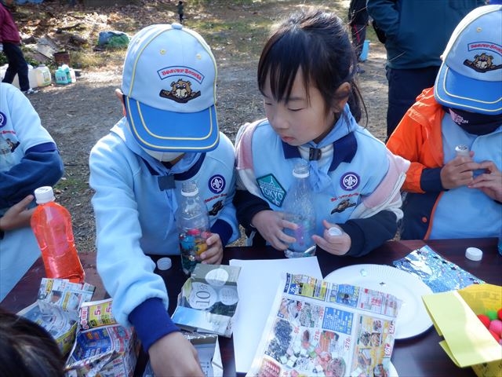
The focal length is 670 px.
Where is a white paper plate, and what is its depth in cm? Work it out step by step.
Position in the image: (394, 287)
Opposite edges: (349, 265), (431, 320)
Apparent size = sqrt((431 - 349)^2 + (320 - 265)^2) = 99 px
Actual size ≈ 17.8 cm
Depth = focal length * actual size / apparent size = 670 * 17.8 / 99 = 120.5 cm
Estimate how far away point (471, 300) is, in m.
1.09
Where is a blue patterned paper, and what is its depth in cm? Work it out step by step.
Position in the image: (436, 270)
Opposite edges: (394, 261), (484, 282)
Apparent size = sqrt((484 - 394)^2 + (282 - 261)^2) = 92 px
Actual size ≈ 17.3 cm
Depth = focal length * actual size / apparent size = 670 * 17.3 / 92 = 126.0 cm
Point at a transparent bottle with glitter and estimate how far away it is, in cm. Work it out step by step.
Position in the image: (300, 214)
Opposite edges: (300, 162), (300, 256)
Apparent size = 256 - 162 = 94 px
Actual size ≈ 18.8 cm
Depth = focal length * actual size / apparent size = 670 * 18.8 / 94 = 134.0 cm
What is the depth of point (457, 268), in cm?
124.5
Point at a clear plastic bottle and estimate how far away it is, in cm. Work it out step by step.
Position in the image: (56, 237)
Opposite edges: (40, 187), (70, 280)
Apparent size = sqrt((70 - 40)^2 + (280 - 187)^2) = 98 px
Actual size ≈ 18.6 cm
Depth = focal length * actual size / apparent size = 670 * 18.6 / 98 = 127.2 cm
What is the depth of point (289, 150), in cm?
134.6
